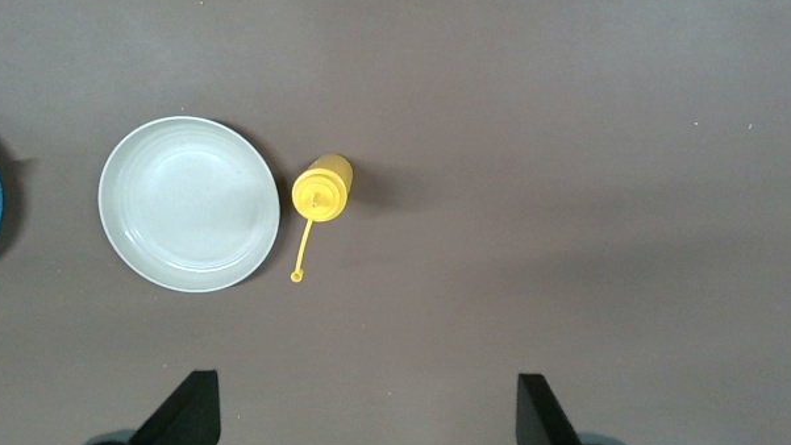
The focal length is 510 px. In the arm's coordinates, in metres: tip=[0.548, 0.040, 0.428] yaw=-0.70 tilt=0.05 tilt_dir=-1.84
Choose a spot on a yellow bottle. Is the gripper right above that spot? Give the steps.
Yellow bottle: pixel (321, 187)
Going straight down, the gripper lands at: (385, 192)
Gap right in the image ≈ -0.052 m
Gap up in the image ≈ 0.026 m
Image right, in the arm's axes = (cos(yaw), sin(yaw)) = (cos(-0.70), sin(-0.70)) = (0.765, -0.644)
Image up, in the arm's axes = (-sin(yaw), cos(yaw)) = (0.644, 0.765)
Move = gap right × image right + gap up × image up = -0.052 × (0.765, -0.644) + 0.026 × (0.644, 0.765) = (-0.023, 0.053) m
New position = tip + move = (0.548, 0.040) + (-0.023, 0.053) = (0.525, 0.093) m
Length of the move = √((-0.023)² + 0.053²) = 0.058 m
Lined up (within 0.02 m)? 0.058 ≥ 0.02, so no
